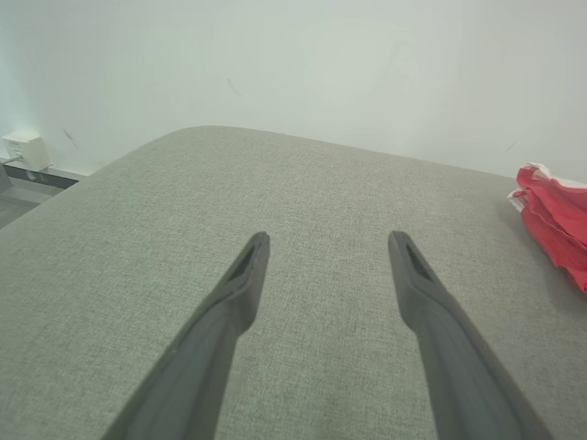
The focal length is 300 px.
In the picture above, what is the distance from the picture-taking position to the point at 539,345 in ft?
0.577

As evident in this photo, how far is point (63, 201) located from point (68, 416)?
233mm

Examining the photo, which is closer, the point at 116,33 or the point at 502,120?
the point at 502,120

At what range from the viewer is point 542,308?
0.649 feet

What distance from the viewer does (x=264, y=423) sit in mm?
152

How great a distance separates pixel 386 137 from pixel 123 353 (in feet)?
1.888

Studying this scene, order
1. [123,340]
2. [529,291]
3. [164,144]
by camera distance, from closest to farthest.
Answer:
[123,340], [529,291], [164,144]

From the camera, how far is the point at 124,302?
210 millimetres

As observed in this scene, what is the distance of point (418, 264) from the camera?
0.278ft

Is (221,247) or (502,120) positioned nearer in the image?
(221,247)

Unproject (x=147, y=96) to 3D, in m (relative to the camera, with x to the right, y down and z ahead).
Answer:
(-0.324, -0.276, 0.704)

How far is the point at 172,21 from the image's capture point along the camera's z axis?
0.606 metres

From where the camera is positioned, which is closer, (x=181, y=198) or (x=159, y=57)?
(x=181, y=198)

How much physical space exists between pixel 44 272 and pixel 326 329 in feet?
0.698

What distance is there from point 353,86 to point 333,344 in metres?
0.528

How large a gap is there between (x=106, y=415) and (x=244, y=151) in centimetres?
31.6

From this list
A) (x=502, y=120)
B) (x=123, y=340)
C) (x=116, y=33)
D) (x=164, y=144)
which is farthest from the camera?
(x=116, y=33)

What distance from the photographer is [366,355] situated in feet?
0.574

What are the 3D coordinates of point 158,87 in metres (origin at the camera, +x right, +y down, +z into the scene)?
(-0.292, -0.288, 0.686)

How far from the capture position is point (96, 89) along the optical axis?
0.729 m

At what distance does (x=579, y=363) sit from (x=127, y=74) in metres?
0.862

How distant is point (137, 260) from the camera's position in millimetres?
239

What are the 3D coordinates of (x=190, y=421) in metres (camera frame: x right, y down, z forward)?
(-0.020, 0.039, 0.057)
